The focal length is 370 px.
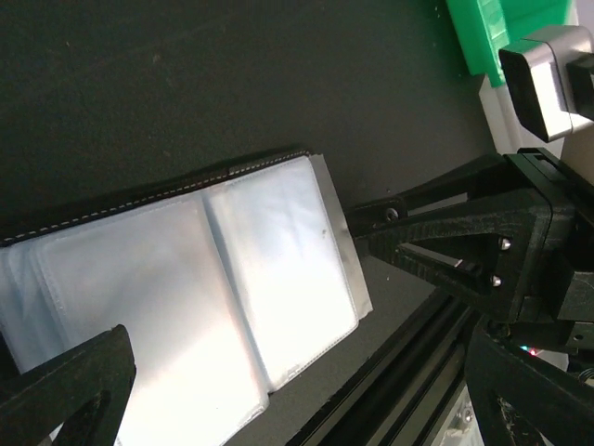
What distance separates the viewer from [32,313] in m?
0.101

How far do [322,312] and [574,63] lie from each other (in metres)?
0.149

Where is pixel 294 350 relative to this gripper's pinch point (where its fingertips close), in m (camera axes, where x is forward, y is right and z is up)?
(0.072, -0.002, -0.024)

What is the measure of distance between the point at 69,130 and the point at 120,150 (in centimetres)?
1.7

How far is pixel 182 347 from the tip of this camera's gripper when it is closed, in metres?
0.055

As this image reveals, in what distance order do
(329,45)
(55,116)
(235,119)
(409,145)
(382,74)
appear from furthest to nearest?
1. (409,145)
2. (382,74)
3. (329,45)
4. (235,119)
5. (55,116)

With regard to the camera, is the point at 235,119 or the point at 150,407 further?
the point at 235,119

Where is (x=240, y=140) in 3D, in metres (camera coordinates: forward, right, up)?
(0.167, -0.026, 0.039)

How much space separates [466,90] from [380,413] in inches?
12.46

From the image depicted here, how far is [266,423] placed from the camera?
0.549 feet

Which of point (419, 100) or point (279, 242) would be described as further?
point (419, 100)

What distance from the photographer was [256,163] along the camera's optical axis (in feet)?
0.563

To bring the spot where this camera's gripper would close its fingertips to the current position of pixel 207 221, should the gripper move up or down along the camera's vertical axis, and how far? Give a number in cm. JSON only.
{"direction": "up", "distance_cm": 3.5}

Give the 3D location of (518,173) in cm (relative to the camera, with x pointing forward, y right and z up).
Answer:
(18.2, 11.1, 2.6)

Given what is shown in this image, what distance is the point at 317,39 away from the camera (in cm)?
21.0

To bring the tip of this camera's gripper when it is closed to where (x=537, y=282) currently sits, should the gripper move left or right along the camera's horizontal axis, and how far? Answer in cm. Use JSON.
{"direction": "right", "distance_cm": 11.0}

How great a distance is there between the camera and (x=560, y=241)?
157mm

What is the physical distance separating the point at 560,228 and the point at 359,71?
0.492ft

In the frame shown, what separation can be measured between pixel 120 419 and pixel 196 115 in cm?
11.2

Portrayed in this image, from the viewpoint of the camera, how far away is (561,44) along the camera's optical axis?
0.471 feet

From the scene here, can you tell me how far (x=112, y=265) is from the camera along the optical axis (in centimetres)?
11.4

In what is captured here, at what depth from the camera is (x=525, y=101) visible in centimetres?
16.5

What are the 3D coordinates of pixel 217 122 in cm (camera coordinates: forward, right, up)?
(15.9, -3.5, 4.5)

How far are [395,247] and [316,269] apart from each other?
4.4 cm

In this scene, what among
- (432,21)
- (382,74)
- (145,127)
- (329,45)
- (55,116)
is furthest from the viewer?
(432,21)

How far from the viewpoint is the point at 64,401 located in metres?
0.069
